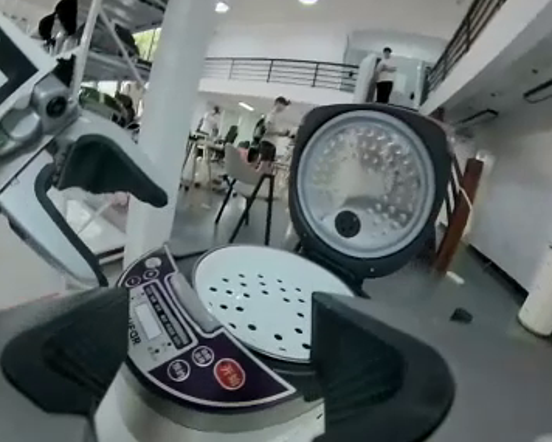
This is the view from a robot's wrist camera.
**Question:** Depth to the spot at pixel column 175, row 22, please.
**Answer:** About 37.9 inches from the camera.

**Question:** Depth to the spot at pixel column 103, row 103, please.
**Answer:** About 39.9 inches from the camera.

**Question:** Depth to the spot at pixel column 44, row 41, please.
**Answer:** About 32.7 inches from the camera.

**Question:** Depth to the spot at pixel column 247, row 36, please.
**Answer:** About 230.2 inches from the camera.

**Question:** Depth to the spot at pixel column 241, row 90, please.
**Answer:** About 251.7 inches from the camera.

**Question:** Depth to the spot at pixel column 289, row 90, please.
**Answer:** About 240.8 inches from the camera.

**Question:** What distance is the spot at pixel column 312, row 219 from the camera at?
**Answer:** About 17.7 inches from the camera.

